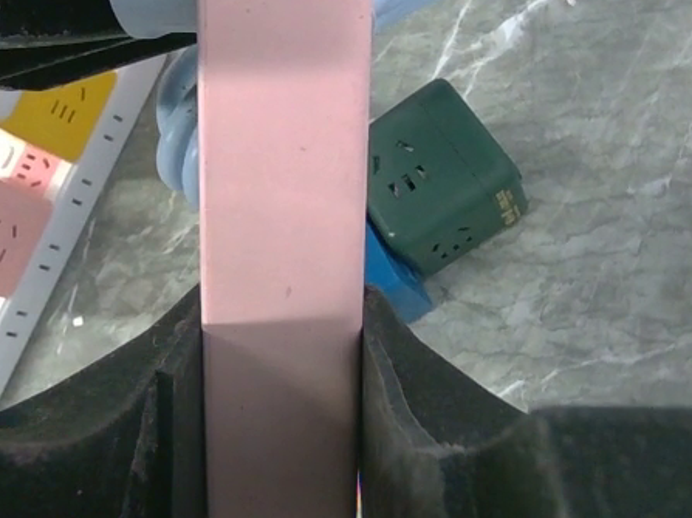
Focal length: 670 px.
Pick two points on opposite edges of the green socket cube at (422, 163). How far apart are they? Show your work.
Physical size ~ 6.9 cm
Endpoints: (386, 112), (478, 244)
Size in pixels = sqrt((478 - 386)**2 + (244 - 112)**2) = 161 px
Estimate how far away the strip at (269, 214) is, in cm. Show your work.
Physical size ~ 2.6 cm
Endpoints: (202, 214), (363, 214)
Size in pixels = 363 - 202 = 161 px
Distance from the camera = focal length * physical size / size in pixels = 670 * 2.6 / 161 = 10.8 cm
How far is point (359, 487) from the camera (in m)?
0.122
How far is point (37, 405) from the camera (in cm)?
7.9
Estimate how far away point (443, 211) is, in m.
0.261
